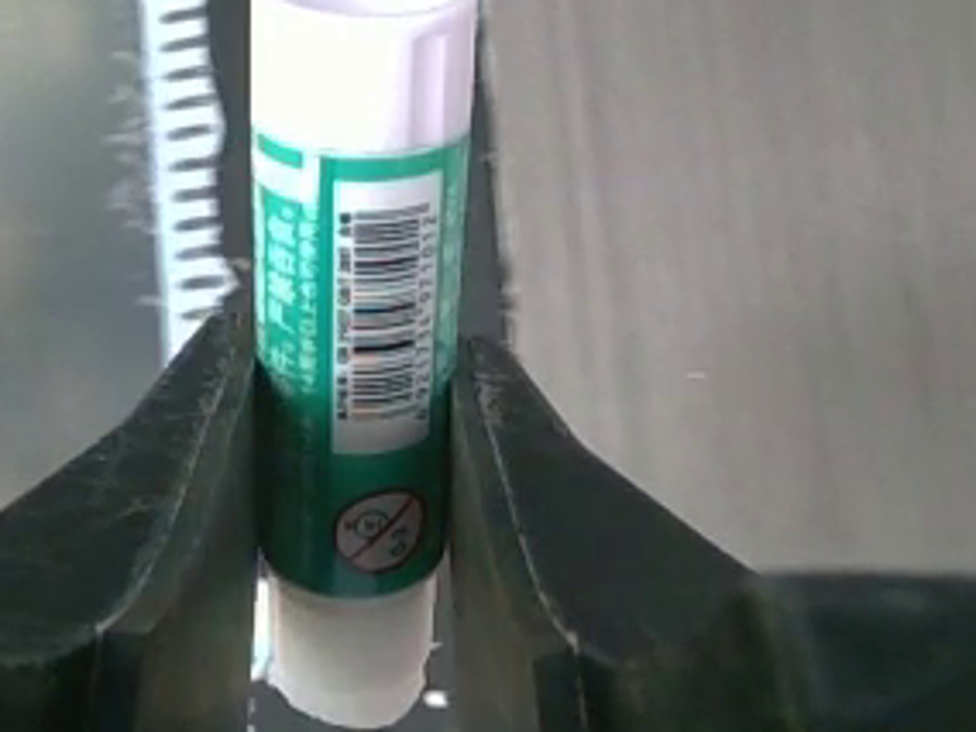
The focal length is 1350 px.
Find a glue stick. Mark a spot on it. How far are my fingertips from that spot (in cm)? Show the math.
Where the fingertips would meet: pixel (354, 364), depth: about 14.9 cm
Glue stick: pixel (362, 39), depth: about 10.9 cm
Ahead = object depth - fingertip depth = 10.9 - 14.9 = -4.0 cm
Right of the fingertips: about 0.1 cm
Down from the fingertips: about -3.1 cm
Straight-line distance = sqrt(ahead^2 + right^2 + down^2) = sqrt((-4.0)^2 + 0.1^2 + (-3.1)^2) = 5.1 cm
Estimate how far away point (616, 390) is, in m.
0.433
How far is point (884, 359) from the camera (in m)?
0.406
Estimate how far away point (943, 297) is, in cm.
40.2
